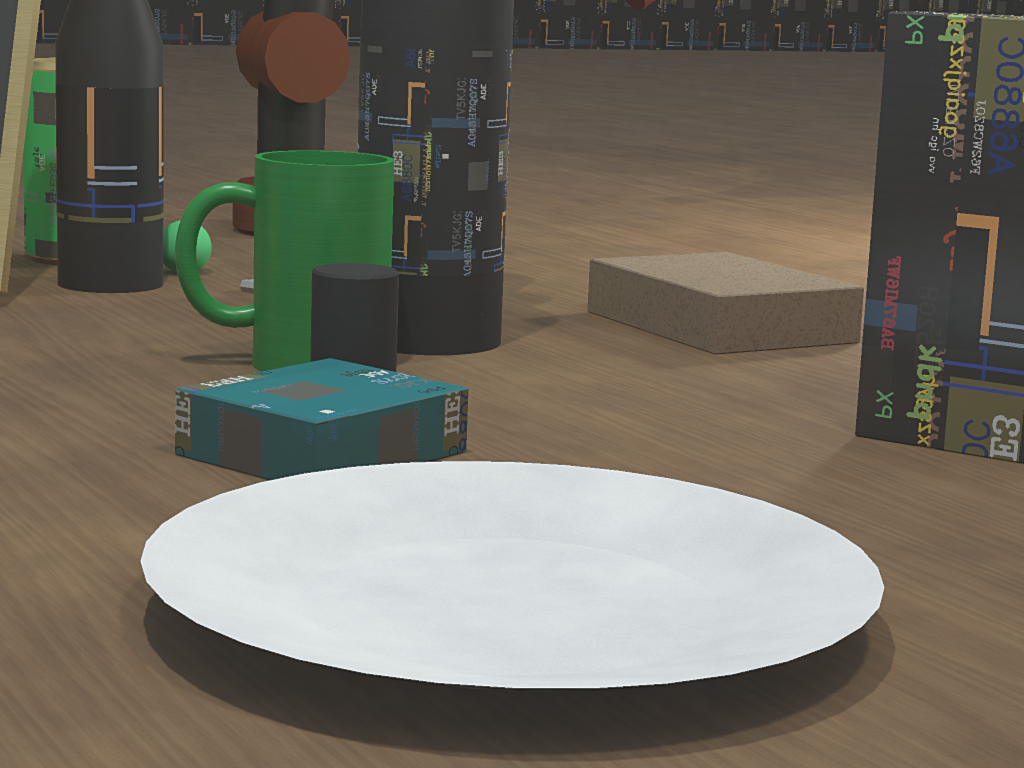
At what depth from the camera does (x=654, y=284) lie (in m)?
1.060

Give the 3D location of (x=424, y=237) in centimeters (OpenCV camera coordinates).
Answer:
(-4.3, -7.2, 97.4)

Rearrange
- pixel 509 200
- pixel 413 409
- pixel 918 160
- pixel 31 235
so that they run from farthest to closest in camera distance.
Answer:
1. pixel 509 200
2. pixel 31 235
3. pixel 918 160
4. pixel 413 409

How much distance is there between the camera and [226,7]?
3.728 m

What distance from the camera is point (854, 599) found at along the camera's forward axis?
58.1cm

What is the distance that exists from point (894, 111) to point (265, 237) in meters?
0.293

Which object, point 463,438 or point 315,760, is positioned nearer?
point 315,760

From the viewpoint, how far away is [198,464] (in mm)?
766

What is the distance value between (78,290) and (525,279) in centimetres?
27.3

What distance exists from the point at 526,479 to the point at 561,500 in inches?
0.72

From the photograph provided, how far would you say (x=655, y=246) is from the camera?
1385mm

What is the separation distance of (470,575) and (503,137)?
40.1cm

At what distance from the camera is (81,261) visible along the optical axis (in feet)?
3.673

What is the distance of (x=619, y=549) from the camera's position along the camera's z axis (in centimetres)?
66.3

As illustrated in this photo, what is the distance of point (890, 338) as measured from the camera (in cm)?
83.7

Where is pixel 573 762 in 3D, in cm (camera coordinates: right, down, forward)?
(1.5, 9.5, 49.9)

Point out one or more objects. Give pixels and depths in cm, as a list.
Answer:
- box (725, 302): 101.2 cm

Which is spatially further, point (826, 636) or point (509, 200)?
point (509, 200)
